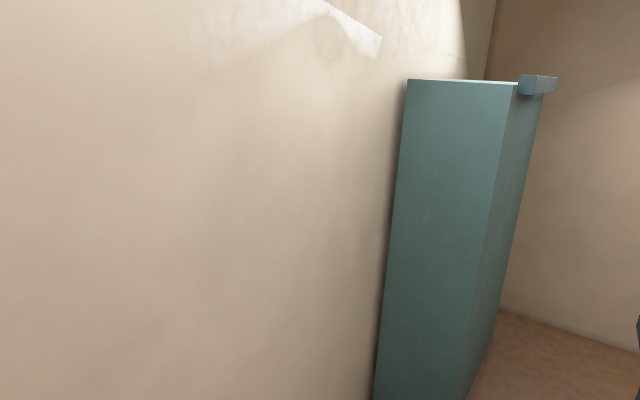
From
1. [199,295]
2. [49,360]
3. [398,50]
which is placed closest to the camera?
[49,360]

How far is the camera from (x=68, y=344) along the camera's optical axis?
1.991 ft

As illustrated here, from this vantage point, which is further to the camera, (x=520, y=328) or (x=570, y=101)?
(x=520, y=328)

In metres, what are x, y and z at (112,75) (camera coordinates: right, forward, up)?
(-0.297, 0.577, 0.178)

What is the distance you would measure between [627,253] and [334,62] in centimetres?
213.2

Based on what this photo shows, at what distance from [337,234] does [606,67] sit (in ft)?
5.985

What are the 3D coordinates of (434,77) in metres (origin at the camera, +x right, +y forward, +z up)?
(0.483, 1.699, 0.516)

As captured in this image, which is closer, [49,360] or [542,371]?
[49,360]

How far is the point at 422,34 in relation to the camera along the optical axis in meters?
1.493

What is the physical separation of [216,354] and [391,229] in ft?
2.838

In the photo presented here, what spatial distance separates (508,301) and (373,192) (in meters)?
1.752

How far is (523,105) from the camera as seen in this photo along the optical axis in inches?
57.75

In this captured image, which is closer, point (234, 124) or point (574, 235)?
point (234, 124)

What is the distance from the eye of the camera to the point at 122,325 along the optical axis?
26.72 inches

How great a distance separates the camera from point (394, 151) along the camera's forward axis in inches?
59.26

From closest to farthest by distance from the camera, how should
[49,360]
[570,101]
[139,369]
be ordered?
[49,360], [139,369], [570,101]

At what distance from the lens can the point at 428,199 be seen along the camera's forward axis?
1.447 metres

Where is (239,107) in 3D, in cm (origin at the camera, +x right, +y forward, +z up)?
(-15.9, 79.8, 18.3)

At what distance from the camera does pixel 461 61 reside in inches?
77.62

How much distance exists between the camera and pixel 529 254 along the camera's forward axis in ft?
8.216

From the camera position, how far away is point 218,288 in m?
0.858

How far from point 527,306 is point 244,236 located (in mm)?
2339

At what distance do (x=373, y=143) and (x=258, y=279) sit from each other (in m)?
0.623
